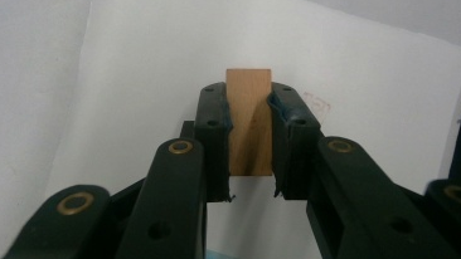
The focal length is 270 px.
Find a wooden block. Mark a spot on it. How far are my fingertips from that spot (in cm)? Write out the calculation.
Where the fingertips would meet: pixel (244, 112), depth ≈ 10.8 cm
Wooden block: pixel (247, 81), depth ≈ 10.0 cm
Forward = object depth - fingertip depth = 10.0 - 10.8 = -0.8 cm
Right of the fingertips ≈ 0.1 cm
Down from the fingertips ≈ -1.1 cm
Straight-line distance = √(forward² + right² + down²) = √((-0.8)² + 0.1² + (-1.1)²) = 1.4 cm
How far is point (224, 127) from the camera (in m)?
0.081
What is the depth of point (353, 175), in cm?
6.6
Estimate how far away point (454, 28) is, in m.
0.116
